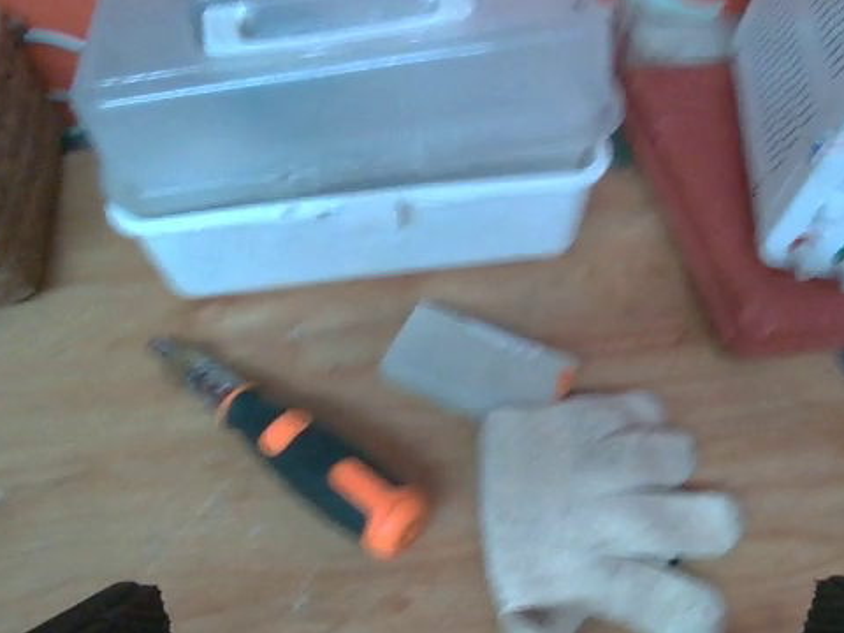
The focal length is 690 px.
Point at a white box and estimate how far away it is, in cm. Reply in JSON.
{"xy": [523, 217], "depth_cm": 39.0}
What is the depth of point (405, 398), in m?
0.377
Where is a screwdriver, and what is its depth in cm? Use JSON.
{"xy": [382, 510], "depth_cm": 30.5}
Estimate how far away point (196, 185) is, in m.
0.337
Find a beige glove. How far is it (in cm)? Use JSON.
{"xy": [584, 519], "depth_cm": 32.2}
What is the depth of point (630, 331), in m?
0.404
